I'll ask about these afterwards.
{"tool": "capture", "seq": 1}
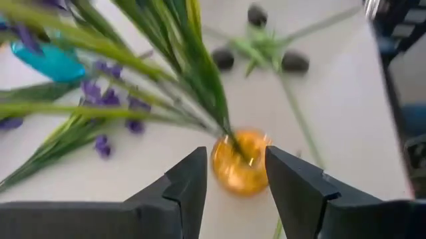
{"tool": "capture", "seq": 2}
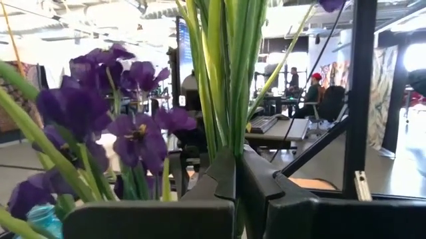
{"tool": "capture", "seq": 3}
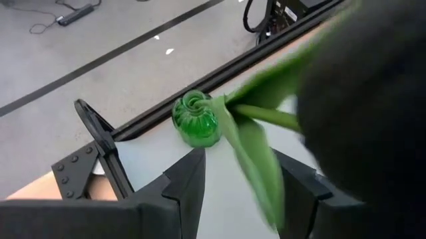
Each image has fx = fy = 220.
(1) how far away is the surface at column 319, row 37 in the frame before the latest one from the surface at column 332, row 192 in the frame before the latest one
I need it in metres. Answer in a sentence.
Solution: The estimated distance from the surface at column 319, row 37 in the frame before the latest one to the surface at column 332, row 192 in the frame before the latest one is 4.149 metres.
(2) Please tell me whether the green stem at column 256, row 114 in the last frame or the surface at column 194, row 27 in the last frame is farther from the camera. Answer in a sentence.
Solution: Of the two, the green stem at column 256, row 114 in the last frame and the surface at column 194, row 27 in the last frame, the farther is the surface at column 194, row 27 in the last frame.
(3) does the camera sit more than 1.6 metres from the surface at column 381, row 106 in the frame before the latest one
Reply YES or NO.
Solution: YES
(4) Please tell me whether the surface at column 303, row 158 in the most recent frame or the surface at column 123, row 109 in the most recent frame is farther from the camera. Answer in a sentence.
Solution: Out of the surface at column 303, row 158 in the most recent frame and the surface at column 123, row 109 in the most recent frame, the one further from the camera is the surface at column 123, row 109 in the most recent frame.
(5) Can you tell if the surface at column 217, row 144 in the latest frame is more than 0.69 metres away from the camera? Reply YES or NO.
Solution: NO
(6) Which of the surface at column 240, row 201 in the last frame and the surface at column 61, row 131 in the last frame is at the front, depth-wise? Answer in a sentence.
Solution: Of the surface at column 61, row 131 in the last frame and the surface at column 240, row 201 in the last frame, the one nearer the lens is the surface at column 240, row 201 in the last frame.
